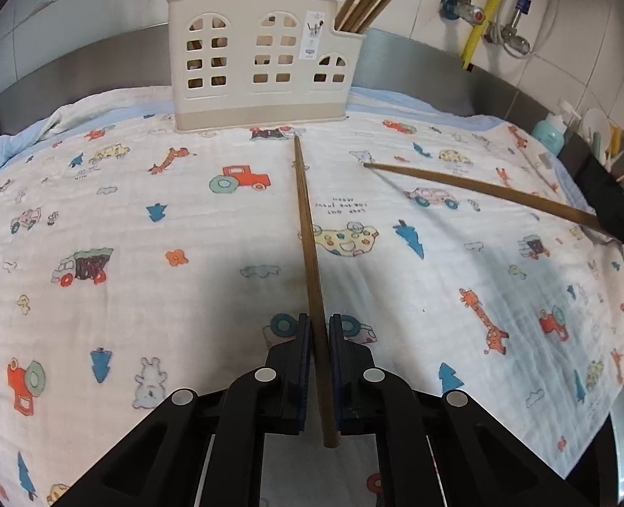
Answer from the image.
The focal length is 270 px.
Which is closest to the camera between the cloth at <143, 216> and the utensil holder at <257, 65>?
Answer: cloth
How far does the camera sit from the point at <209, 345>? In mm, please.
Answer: 117
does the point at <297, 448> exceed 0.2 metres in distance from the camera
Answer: No.
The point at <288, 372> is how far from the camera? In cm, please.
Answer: 8.2
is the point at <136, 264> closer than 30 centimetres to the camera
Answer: Yes.
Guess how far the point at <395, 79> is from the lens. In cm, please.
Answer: 35.4
